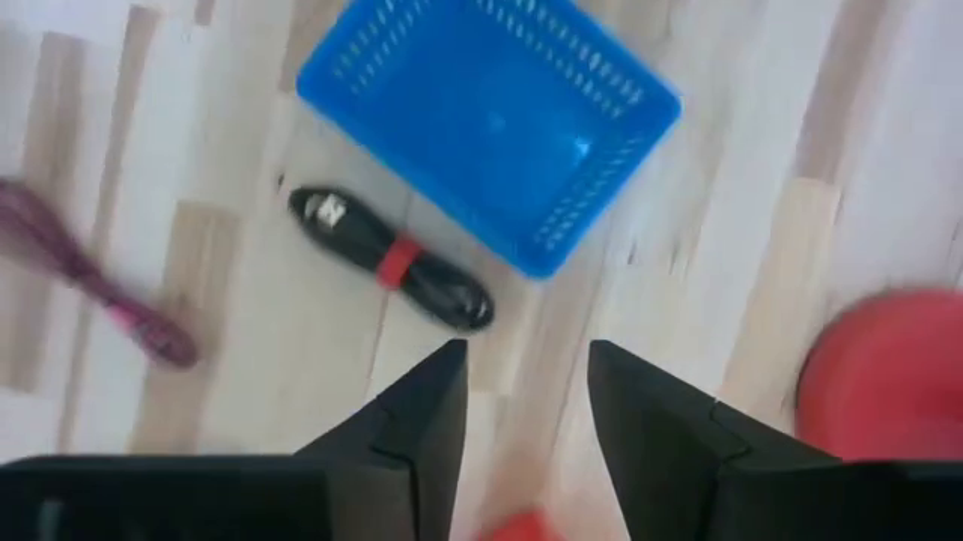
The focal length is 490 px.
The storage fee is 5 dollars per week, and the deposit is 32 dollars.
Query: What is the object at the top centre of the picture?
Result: A blue plastic basket
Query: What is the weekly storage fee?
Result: 5 dollars
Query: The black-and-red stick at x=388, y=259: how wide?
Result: The black-and-red stick at x=388, y=259: about 30 mm.
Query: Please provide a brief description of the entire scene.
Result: A blue plastic basket, a black bundle with a red band, and a dark pink or purple bundle lie on a light wooden surface. A round red object is partly visible at the right, and a small part of another red object appears at the bottom. Two black gripper fingers extend into view from the lower edge.
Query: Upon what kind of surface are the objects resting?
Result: A light wooden surface
